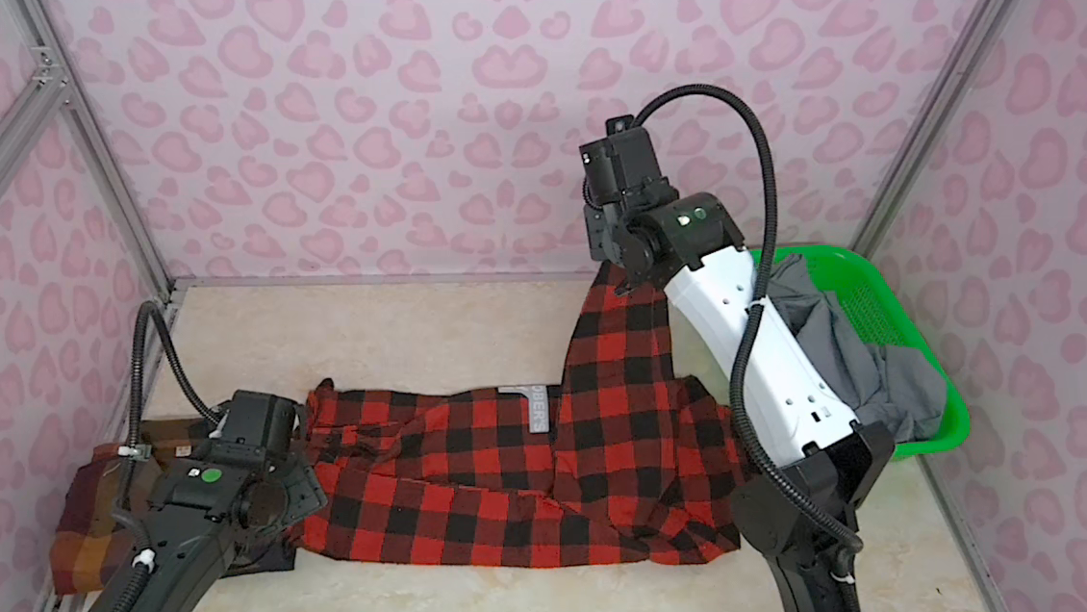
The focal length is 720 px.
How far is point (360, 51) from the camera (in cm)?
96.6
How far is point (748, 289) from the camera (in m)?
0.593
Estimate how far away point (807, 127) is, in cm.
105.1
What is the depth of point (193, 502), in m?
0.556
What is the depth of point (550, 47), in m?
0.961
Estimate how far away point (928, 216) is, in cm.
107.1
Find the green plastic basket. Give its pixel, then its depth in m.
(838, 272), 1.134 m
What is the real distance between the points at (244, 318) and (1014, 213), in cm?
109.9
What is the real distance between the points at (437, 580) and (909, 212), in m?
0.902
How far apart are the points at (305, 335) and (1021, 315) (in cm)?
98.9
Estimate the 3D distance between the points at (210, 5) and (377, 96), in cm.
23.7
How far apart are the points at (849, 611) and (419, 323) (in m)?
0.735
